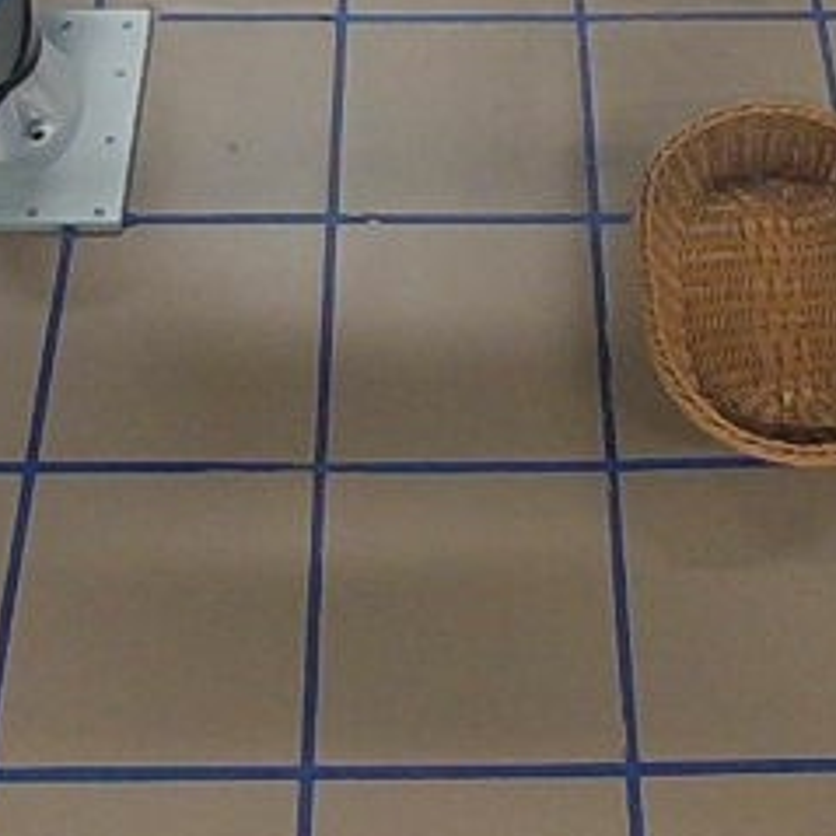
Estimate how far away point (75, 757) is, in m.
0.954
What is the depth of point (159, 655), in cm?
99.2
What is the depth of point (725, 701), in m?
0.970
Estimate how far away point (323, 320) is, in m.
1.133
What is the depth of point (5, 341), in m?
1.124
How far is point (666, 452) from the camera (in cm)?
106.5
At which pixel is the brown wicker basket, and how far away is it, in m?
(795, 281), 1.122 m
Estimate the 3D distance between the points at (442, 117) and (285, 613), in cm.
49.3
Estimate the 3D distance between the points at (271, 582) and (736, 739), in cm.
37.3
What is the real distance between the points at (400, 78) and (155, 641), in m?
0.575
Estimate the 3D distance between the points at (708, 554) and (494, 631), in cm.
18.1
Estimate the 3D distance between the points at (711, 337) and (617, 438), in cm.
12.2
